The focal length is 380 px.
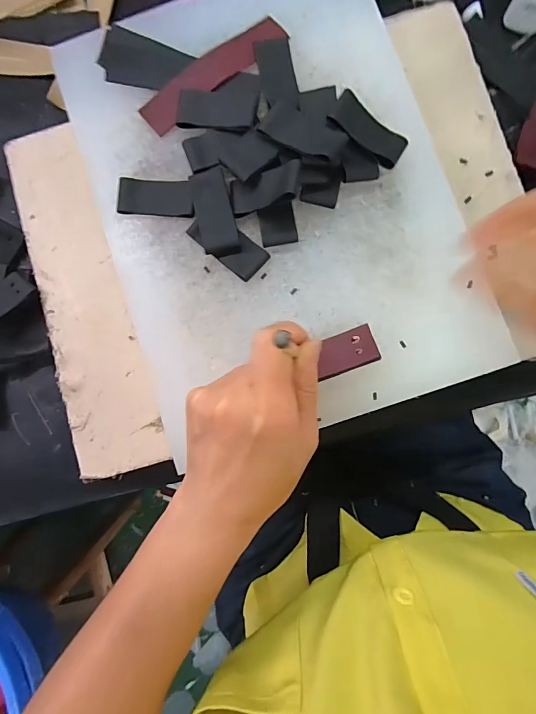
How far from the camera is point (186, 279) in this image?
28.7cm

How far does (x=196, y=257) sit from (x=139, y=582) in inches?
8.55

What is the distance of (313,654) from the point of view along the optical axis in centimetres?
21.9

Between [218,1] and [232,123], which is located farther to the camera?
[218,1]

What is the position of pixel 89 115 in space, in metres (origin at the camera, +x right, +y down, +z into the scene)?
(-0.144, -0.195, 0.307)

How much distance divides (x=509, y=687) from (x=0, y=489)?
37.2 centimetres

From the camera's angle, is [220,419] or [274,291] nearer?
[220,419]

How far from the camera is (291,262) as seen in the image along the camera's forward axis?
0.283 meters

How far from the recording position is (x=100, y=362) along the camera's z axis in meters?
0.308

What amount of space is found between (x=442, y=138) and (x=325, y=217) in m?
0.124

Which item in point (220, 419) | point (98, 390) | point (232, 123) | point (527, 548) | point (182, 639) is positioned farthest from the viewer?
point (98, 390)

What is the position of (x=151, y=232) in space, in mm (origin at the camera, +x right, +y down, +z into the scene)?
(-90, -96, 293)

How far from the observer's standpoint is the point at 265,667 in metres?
0.232

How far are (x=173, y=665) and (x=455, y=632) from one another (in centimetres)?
15.8

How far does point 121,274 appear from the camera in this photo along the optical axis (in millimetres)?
294

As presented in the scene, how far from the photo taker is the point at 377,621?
21.7 centimetres

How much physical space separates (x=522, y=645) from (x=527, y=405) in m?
1.011

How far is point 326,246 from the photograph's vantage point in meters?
0.283

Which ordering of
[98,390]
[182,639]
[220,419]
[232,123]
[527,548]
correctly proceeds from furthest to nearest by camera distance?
[98,390] > [232,123] > [527,548] > [182,639] > [220,419]

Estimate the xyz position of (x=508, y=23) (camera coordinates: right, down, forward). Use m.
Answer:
(0.209, -0.290, 0.330)

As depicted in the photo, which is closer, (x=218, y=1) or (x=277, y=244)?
(x=277, y=244)

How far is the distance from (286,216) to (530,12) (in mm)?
279

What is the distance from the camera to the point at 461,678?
18.8cm
